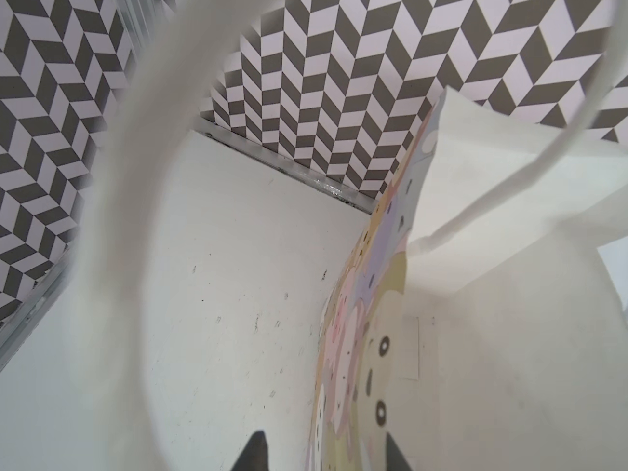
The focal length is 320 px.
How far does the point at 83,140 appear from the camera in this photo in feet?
1.255

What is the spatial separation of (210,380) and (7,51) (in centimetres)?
32.3

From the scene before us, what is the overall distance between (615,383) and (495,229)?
0.317 ft

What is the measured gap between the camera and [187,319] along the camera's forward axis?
33.9cm

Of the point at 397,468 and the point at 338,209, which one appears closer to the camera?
the point at 397,468

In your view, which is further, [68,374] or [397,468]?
[68,374]

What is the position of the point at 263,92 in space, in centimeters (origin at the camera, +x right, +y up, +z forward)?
(-6.0, 16.0, 40.6)

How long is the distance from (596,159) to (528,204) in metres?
0.037

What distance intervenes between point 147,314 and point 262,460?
31.0 centimetres

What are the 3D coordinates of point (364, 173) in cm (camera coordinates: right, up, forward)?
(6.8, 7.4, 43.6)

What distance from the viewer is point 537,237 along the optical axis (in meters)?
0.206

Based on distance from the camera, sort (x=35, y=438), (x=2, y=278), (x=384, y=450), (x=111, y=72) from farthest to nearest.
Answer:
(x=111, y=72) → (x=2, y=278) → (x=35, y=438) → (x=384, y=450)

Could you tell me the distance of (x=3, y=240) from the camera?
1.080 ft

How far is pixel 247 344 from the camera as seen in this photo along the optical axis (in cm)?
33.6

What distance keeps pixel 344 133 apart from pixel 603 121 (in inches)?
9.33

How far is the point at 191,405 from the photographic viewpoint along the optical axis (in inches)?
11.92

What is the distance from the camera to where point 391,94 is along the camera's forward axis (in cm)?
33.9

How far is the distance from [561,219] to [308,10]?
266 mm

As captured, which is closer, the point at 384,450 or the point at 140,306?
the point at 384,450

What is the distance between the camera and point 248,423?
11.92 inches

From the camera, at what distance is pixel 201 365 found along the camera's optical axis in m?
0.321

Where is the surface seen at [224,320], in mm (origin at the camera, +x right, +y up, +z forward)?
(-97, -90, 344)

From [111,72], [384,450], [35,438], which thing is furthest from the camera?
[111,72]
